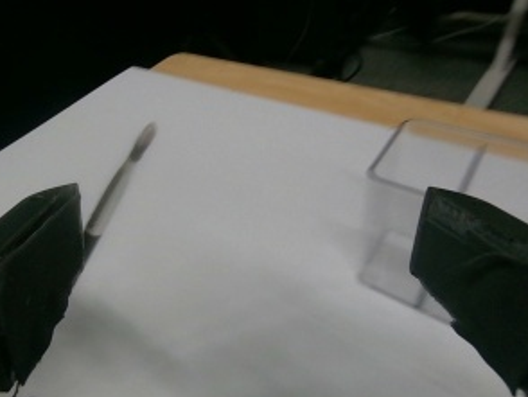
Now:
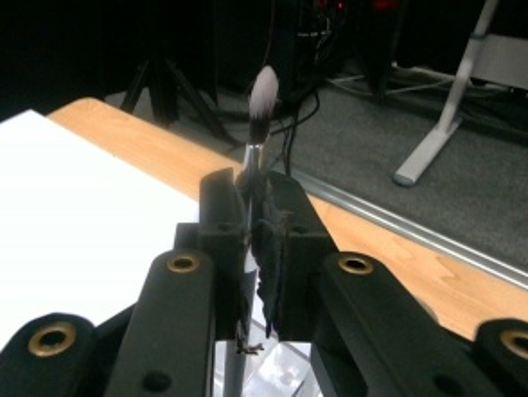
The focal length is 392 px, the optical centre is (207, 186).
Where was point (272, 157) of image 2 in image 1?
hidden
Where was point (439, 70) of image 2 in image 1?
[484, 11]
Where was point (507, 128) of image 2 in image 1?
out of view
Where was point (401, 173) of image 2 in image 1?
hidden
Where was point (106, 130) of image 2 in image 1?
[210, 75]
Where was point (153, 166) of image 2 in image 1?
[270, 96]
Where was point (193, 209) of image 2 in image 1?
[333, 119]
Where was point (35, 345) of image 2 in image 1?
on the gripper
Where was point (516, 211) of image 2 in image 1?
out of view
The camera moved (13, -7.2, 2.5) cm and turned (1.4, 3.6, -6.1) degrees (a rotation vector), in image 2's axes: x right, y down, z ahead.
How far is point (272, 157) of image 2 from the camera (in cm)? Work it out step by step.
Match in image 1: hidden, so can't triangulate
Estimated depth ≈ 151.8 cm
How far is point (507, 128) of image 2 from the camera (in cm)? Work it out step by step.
Match in image 1: out of view, so can't triangulate
Estimated depth ≈ 154.2 cm
